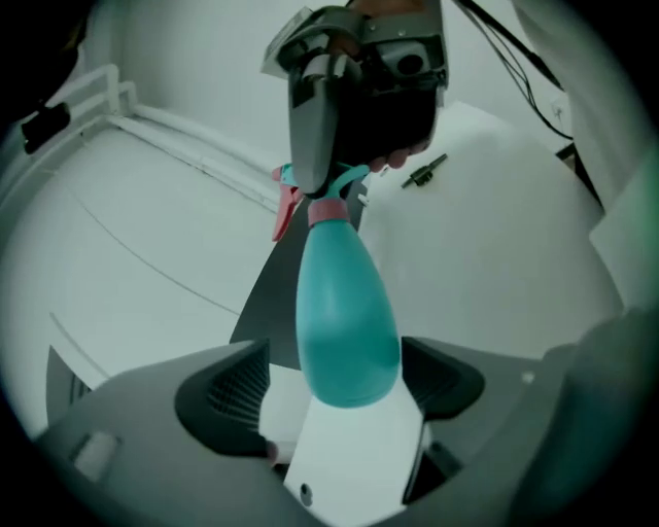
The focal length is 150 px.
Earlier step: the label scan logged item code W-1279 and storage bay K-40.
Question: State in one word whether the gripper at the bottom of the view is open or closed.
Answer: Open

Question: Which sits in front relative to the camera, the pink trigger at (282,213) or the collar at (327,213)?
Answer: The nearer one is the collar.

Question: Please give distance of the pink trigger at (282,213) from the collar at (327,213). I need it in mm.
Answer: Estimated: 53 millimeters.

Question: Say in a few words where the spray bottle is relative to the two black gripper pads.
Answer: Between the two pads

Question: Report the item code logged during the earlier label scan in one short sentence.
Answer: The logged item code was W-1279.

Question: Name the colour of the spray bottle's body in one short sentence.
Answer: The bottle's body is turquoise.

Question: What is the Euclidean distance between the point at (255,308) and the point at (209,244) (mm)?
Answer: Best guess: 417 millimeters.

